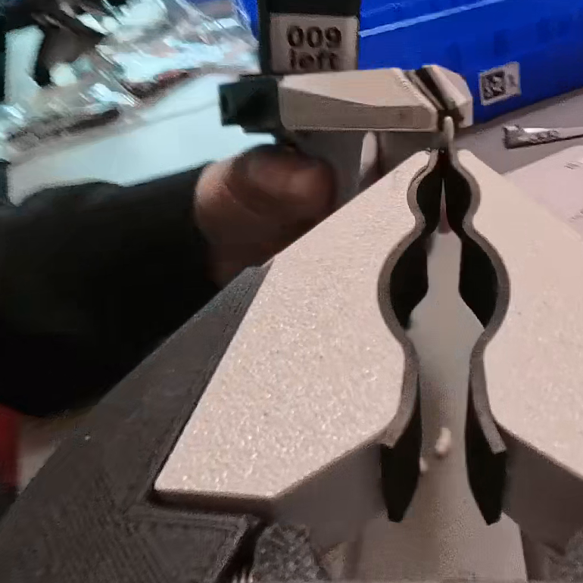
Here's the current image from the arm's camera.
**Question:** quick check: the point at (350, 532) or the point at (163, 244) closer to cam?
[1] the point at (350, 532)
[2] the point at (163, 244)
**Answer:** 1

**Question:** Say the depth of the point at (105, 438).
[1] 0.079 m
[2] 0.041 m
**Answer:** 1

**Question:** Determine the distance from the point at (500, 88) to the point at (163, 244).
[1] 0.175 m
[2] 0.336 m
[3] 0.091 m
**Answer:** 2

**Question:** Calculate the distance from the point at (563, 308) to the point at (105, 438).
[1] 0.060 m
[2] 0.123 m
**Answer:** 1

**Question:** How far is the point at (500, 88) from me, looking through this camera?
[1] 0.901 m
[2] 0.480 m
[3] 1.691 m
**Answer:** 2

**Question:** Looking at this photo, what's the depth of the point at (563, 308)?
[1] 0.081 m
[2] 0.041 m
**Answer:** 1

